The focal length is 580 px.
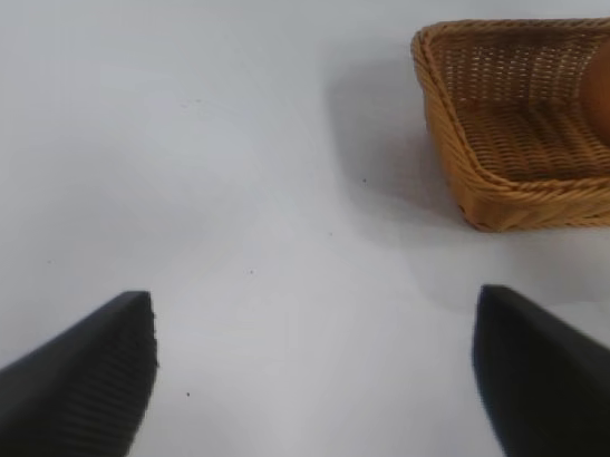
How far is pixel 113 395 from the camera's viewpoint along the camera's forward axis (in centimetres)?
10.3

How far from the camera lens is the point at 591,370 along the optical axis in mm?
83

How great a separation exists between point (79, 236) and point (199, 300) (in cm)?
10.5

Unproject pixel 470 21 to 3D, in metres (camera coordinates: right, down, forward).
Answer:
(0.139, -0.175, 0.479)

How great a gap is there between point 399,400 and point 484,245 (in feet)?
0.47

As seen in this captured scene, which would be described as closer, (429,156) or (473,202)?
(473,202)

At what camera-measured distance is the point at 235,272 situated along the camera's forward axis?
0.42 m

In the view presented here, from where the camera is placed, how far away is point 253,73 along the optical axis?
547mm

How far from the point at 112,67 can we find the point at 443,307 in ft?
1.21

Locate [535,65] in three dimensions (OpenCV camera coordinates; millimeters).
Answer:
(206, -146, 509)

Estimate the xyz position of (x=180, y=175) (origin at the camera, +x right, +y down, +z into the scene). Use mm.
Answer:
(-101, -43, 467)

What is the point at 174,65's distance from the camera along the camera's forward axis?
0.55 metres

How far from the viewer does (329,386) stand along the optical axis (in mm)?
376

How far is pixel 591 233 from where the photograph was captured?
0.45 meters

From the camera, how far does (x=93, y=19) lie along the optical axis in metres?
0.58

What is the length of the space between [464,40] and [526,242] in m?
0.18

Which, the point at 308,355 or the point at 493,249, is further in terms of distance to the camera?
the point at 493,249

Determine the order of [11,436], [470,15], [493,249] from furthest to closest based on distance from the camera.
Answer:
[470,15]
[493,249]
[11,436]

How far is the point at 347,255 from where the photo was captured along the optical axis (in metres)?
0.43

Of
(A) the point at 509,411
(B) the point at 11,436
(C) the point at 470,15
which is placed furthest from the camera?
(C) the point at 470,15

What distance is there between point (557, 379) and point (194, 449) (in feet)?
0.99

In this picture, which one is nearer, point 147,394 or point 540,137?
point 147,394

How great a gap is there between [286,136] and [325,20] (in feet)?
0.58
